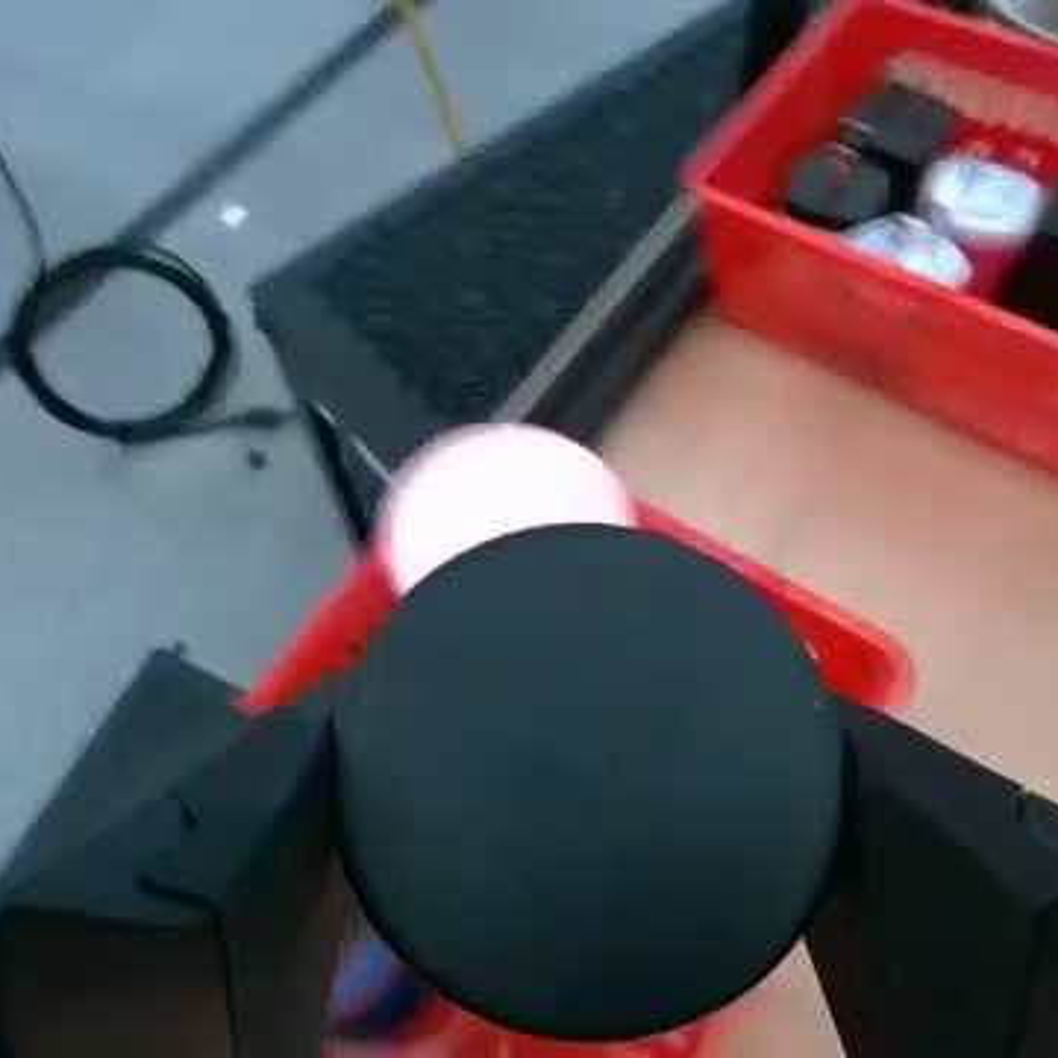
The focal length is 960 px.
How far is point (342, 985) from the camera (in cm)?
20.7
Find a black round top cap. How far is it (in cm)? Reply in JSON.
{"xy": [589, 730], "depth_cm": 8.4}
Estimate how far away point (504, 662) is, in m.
0.087
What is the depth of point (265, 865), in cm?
7.0
